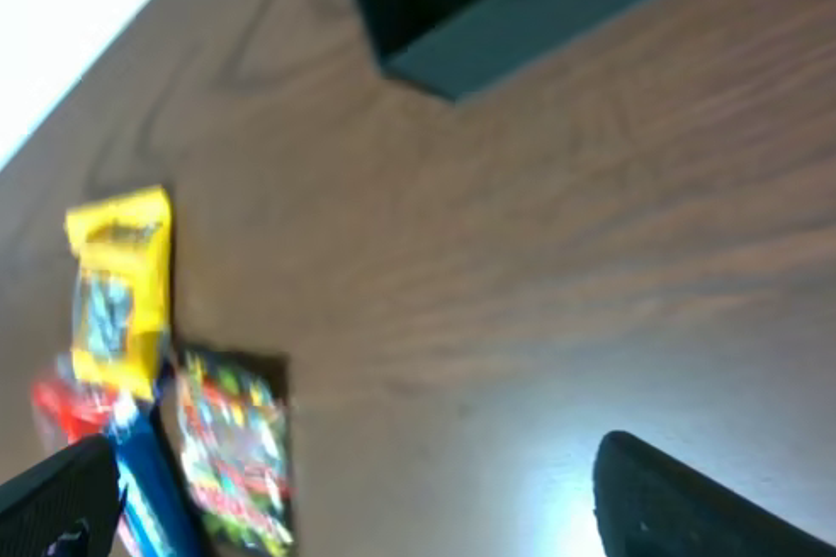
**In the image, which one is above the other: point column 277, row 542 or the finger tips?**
the finger tips

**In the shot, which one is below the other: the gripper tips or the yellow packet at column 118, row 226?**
the gripper tips

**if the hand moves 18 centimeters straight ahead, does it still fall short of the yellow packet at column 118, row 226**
yes

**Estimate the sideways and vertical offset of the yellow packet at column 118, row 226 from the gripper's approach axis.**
left: 19.1 centimeters and down: 8.0 centimeters

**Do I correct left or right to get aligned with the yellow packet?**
left

